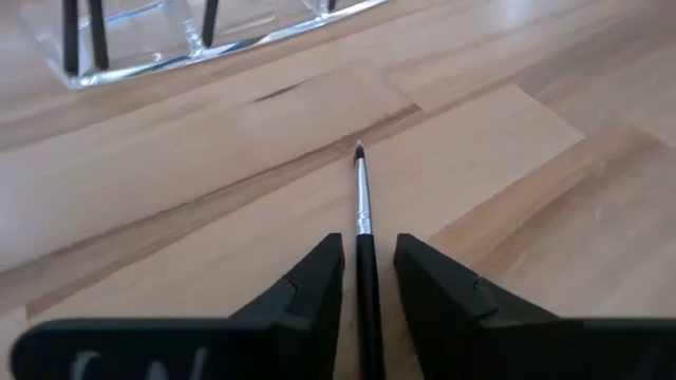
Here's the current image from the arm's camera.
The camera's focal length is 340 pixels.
Query: Let me know how far beyond the point at column 494, row 226 the point at column 229, row 51 sits along the viewing direction.
Result: 1.7 inches.
Query: Find a thin brush. Give the pixel, then the depth in inches. Not visible? Then just say 'none'.
Result: column 362, row 206, 4.6 inches
Query: Estimate how far the point at column 161, row 39 lies from the point at column 137, row 154 in the physical scene.
Result: 2.6 inches.
